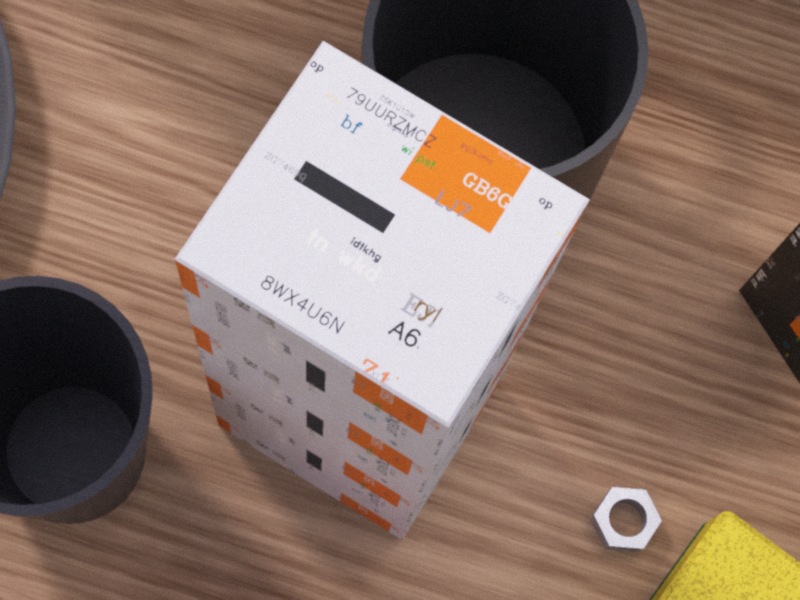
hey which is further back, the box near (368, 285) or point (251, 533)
Point (251, 533).
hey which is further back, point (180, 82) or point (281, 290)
Point (180, 82).
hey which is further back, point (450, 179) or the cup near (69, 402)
The cup near (69, 402).
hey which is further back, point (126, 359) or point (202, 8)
Point (202, 8).
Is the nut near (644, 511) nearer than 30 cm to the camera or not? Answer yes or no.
No.
